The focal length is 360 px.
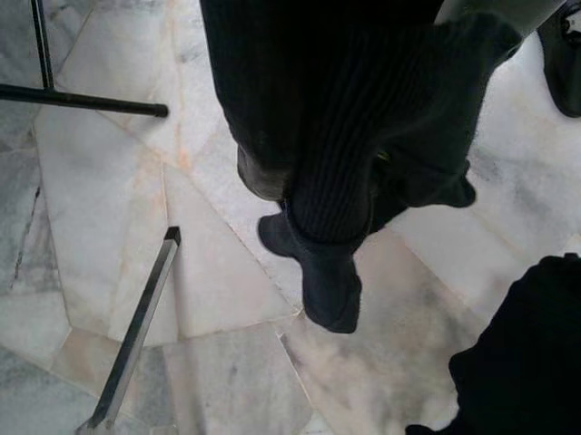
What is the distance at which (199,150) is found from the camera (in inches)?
24.51

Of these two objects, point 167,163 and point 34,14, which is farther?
point 167,163

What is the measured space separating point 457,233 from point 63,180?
0.701 metres

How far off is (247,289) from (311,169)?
1.934ft

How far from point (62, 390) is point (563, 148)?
988 millimetres

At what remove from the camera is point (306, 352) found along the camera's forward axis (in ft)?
2.072

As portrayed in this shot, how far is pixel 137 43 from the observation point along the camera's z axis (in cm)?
61.8

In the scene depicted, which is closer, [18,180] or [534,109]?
[534,109]

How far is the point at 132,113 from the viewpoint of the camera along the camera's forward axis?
63.0 cm

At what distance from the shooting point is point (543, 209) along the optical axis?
0.560 m

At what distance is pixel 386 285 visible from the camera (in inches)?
23.71

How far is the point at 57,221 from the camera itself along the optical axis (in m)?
0.676

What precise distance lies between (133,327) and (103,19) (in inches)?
20.68

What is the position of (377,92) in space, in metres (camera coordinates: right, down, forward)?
(0.016, -0.024, 0.067)

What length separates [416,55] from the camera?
0.220ft

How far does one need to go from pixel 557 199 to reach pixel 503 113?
158mm

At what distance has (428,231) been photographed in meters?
0.583

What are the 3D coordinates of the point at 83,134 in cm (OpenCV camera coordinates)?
(-37.5, -15.8, 64.7)

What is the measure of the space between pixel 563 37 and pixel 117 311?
0.850m

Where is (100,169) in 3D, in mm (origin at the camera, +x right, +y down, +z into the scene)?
(-348, -95, 652)

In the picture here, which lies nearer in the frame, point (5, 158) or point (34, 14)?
point (34, 14)
